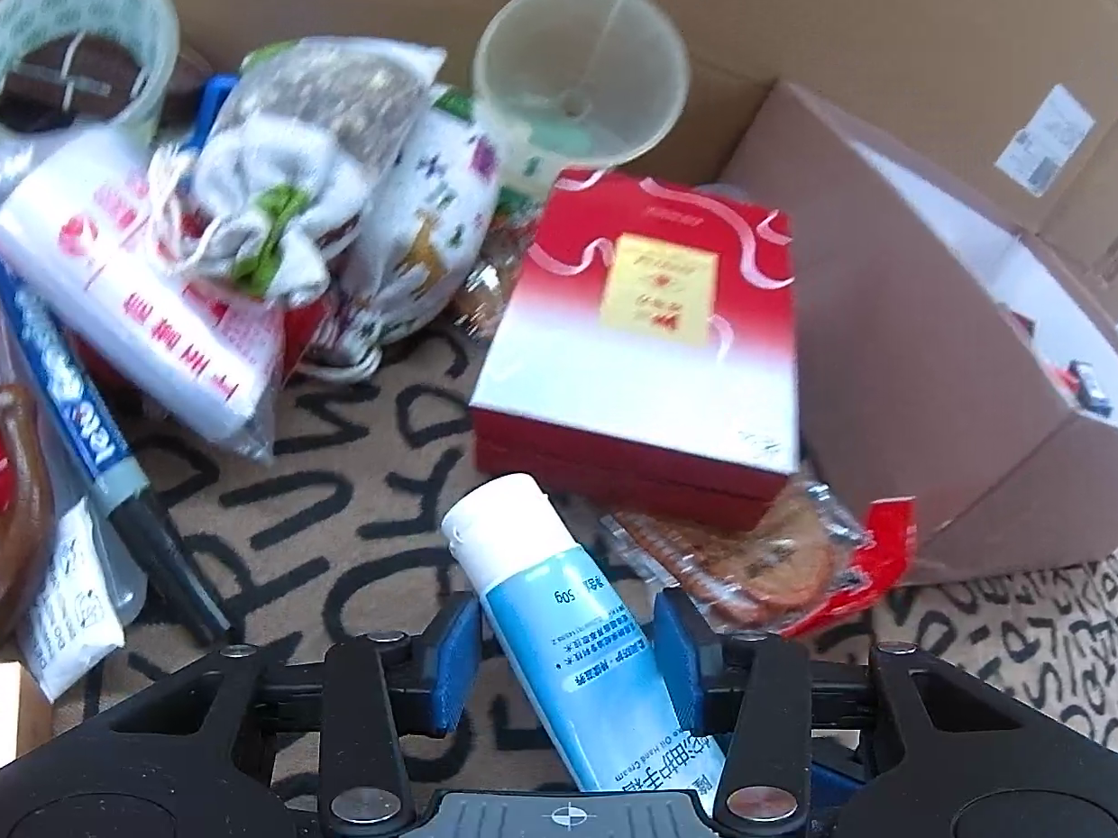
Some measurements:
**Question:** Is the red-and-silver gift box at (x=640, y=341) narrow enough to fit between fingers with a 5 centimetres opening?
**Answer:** No

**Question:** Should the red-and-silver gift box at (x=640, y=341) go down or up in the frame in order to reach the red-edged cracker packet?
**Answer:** Down

